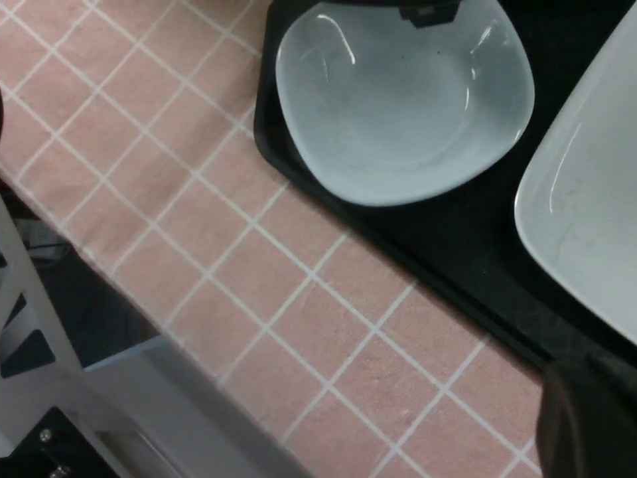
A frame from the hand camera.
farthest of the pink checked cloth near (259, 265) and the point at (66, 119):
point at (66, 119)
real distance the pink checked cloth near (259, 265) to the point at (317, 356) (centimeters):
6
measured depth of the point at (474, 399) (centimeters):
30
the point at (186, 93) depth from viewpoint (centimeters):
38
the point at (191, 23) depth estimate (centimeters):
39
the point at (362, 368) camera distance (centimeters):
32
